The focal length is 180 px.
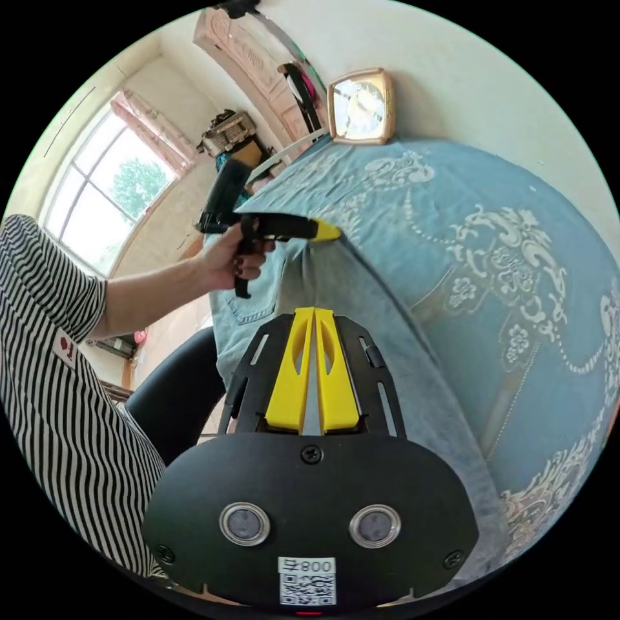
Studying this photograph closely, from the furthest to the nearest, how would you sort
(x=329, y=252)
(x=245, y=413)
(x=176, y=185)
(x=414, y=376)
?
(x=176, y=185), (x=329, y=252), (x=414, y=376), (x=245, y=413)

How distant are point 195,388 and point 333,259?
43.3 cm

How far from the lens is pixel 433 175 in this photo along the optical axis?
349 millimetres

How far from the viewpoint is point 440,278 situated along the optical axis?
0.259 metres

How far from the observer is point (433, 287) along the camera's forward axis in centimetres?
25.9

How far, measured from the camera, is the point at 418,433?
17.8cm

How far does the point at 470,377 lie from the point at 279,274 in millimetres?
394

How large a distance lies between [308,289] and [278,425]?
0.297 m

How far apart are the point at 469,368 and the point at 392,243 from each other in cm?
26.4

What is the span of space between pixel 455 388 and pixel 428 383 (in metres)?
0.044

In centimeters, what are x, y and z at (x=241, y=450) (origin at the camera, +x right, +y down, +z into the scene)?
(-2.2, 4.1, 4.4)

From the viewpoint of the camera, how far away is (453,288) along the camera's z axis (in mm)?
242

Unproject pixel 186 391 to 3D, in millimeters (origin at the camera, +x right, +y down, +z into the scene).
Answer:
(-306, 183, 354)

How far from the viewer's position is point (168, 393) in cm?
33.1

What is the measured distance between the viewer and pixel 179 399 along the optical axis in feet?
1.109

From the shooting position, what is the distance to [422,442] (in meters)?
0.171

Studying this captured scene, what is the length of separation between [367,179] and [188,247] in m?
3.267

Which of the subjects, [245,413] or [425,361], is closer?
[245,413]

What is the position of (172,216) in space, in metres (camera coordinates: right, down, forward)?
(-2.240, -1.572, 2.133)

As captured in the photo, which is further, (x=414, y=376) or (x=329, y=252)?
(x=329, y=252)

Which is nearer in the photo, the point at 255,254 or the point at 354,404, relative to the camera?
the point at 354,404

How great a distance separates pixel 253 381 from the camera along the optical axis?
7.2 cm

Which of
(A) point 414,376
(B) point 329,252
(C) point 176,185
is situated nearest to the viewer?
(A) point 414,376
